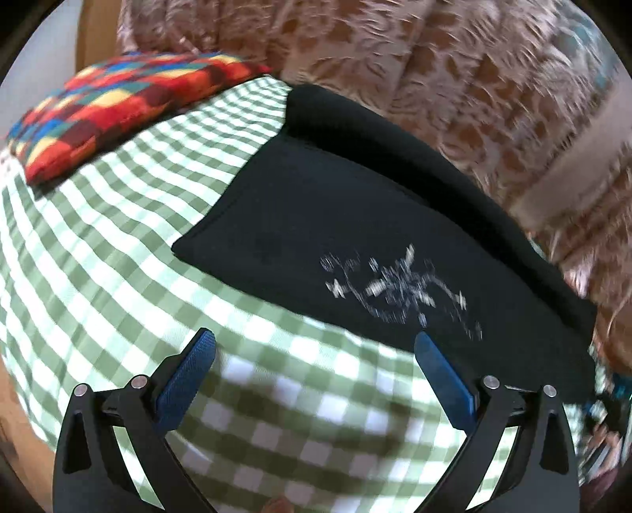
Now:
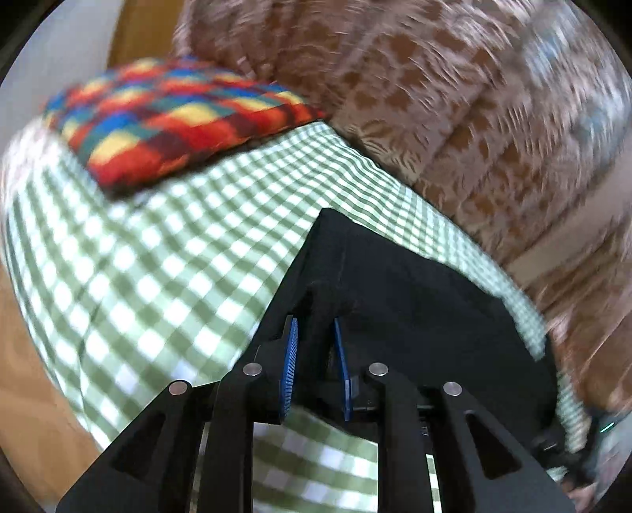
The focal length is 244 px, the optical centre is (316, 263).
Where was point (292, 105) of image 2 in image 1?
[225, 64]
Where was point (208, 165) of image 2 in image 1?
[126, 140]
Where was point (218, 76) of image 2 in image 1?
[153, 59]
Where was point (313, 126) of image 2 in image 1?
[256, 82]
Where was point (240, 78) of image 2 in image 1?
[179, 55]
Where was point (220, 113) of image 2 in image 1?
[137, 89]
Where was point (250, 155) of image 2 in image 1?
[173, 120]
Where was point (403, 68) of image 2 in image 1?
[337, 1]
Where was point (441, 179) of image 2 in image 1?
[411, 111]
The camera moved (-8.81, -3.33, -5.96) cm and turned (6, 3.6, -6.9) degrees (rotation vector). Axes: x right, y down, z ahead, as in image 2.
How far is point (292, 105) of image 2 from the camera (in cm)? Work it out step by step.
Match in image 1: (225, 64)
Lens distortion: too large to triangulate
Estimated depth ~ 35.3 cm
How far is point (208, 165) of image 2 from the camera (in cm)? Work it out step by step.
Match in image 1: (126, 140)
Lens distortion: too large to triangulate
Estimated depth ~ 24.4 cm
